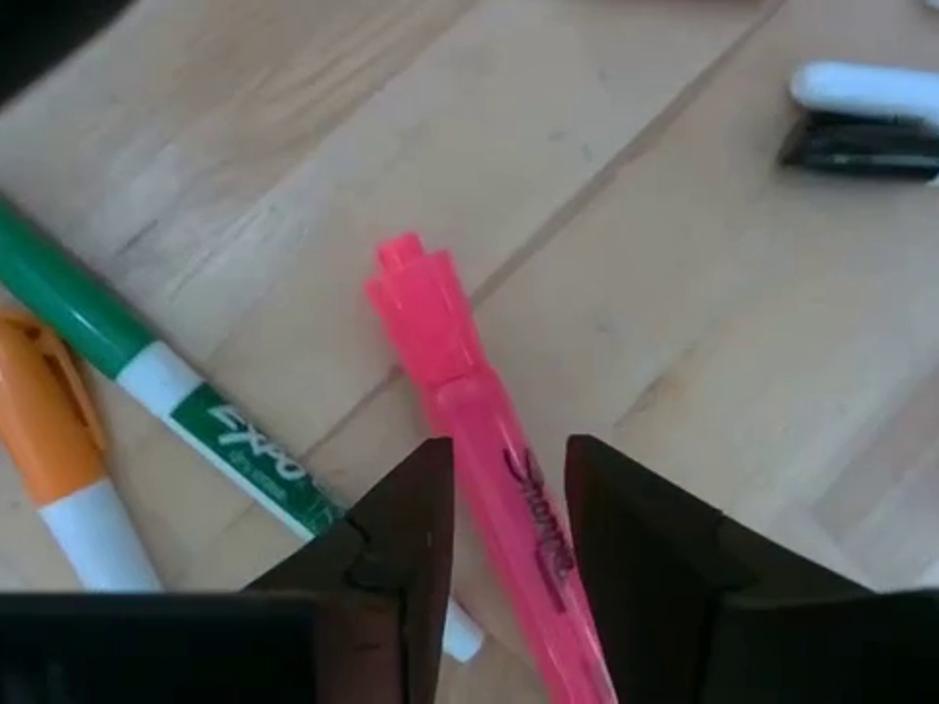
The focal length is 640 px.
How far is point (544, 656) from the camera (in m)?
0.13
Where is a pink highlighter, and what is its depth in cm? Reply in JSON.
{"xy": [417, 294], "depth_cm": 12.1}
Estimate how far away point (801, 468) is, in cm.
15.4
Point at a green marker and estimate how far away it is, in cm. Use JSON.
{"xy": [94, 321], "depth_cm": 11.5}
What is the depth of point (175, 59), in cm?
12.3
